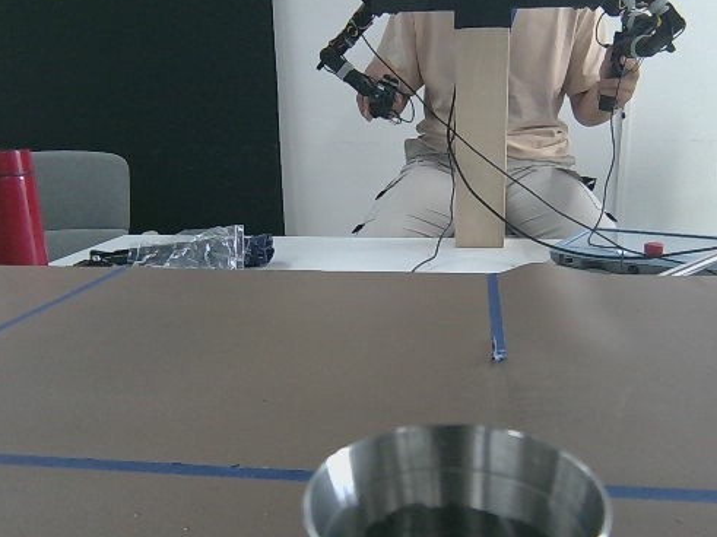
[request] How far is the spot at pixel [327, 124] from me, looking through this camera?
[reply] 8.4 feet
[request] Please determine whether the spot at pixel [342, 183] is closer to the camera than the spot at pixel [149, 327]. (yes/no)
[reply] no
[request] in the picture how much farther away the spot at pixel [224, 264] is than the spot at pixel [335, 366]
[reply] 1.9 feet
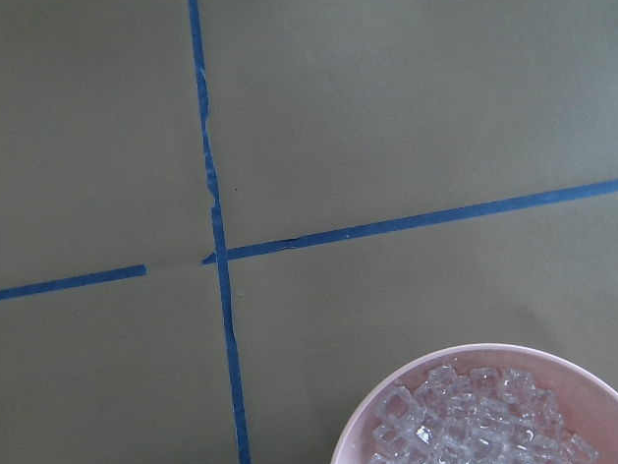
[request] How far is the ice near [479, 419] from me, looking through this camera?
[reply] 1.1 feet
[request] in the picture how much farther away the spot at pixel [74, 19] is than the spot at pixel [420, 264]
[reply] 0.3 feet
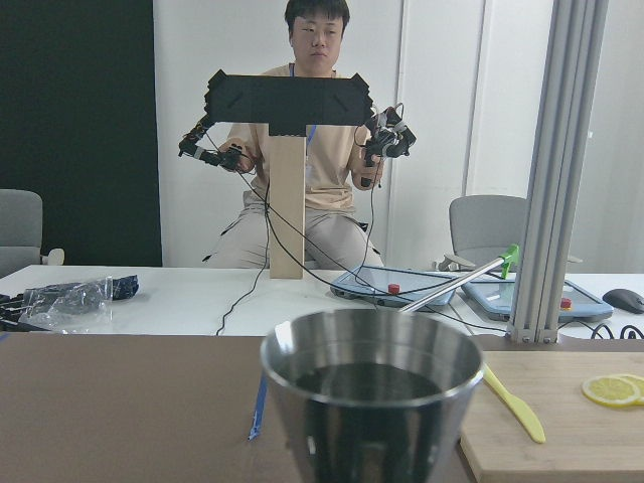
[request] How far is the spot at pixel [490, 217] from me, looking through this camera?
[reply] 7.3 feet
